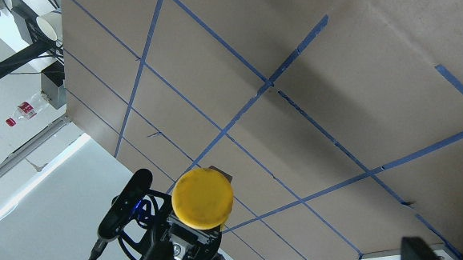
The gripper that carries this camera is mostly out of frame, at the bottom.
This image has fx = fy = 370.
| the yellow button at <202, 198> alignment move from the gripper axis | Left: 6.1cm and down: 3.4cm |
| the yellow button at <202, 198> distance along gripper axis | 16.1cm |
